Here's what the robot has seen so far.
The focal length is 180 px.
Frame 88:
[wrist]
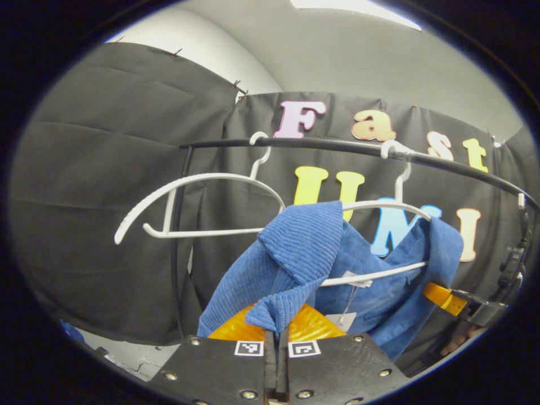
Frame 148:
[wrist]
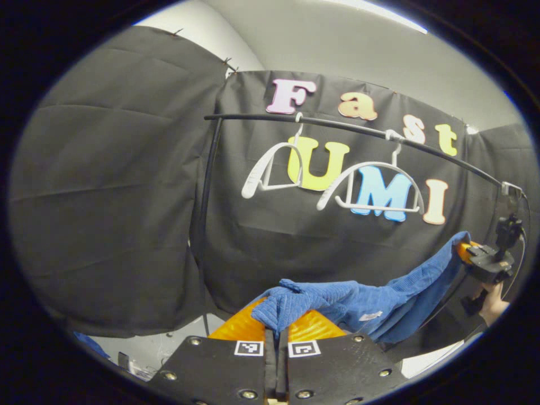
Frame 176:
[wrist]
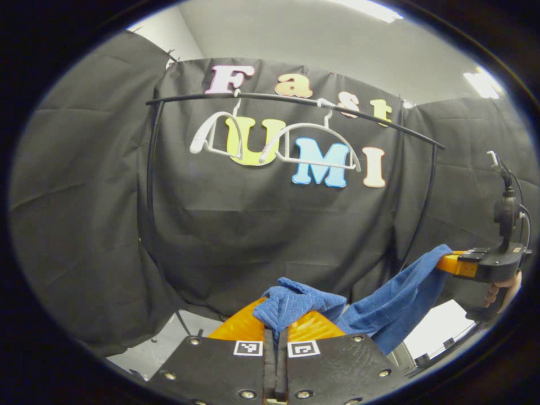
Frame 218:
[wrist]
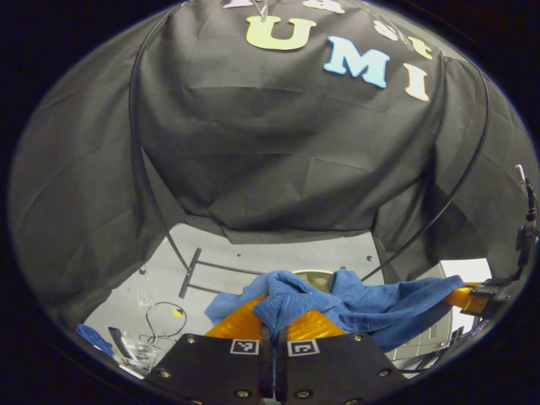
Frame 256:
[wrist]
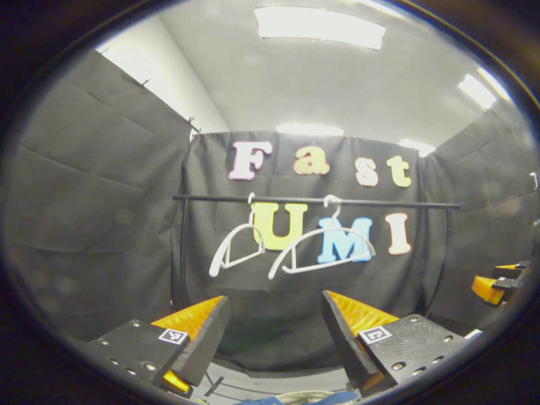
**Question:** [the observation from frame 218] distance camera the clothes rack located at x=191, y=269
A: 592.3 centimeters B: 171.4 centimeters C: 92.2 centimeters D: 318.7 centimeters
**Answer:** C

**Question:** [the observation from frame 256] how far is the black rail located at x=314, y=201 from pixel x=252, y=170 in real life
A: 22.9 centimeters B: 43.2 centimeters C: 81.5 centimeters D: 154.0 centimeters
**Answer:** C

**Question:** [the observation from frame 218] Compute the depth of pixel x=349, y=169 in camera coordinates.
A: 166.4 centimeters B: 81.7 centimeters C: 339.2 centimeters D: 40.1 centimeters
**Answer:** B

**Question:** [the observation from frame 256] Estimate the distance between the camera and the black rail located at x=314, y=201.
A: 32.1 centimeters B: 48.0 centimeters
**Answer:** B

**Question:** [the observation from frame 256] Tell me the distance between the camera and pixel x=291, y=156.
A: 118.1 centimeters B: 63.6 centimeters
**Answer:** A

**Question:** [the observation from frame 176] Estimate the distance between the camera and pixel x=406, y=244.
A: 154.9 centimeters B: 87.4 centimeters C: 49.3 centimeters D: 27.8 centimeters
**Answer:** B

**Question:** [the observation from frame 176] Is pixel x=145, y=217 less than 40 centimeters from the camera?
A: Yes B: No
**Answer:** B

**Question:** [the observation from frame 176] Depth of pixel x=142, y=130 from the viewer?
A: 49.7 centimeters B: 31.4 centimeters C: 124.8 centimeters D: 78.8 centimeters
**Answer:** D

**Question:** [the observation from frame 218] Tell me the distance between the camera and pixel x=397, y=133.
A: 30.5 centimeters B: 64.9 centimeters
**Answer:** B

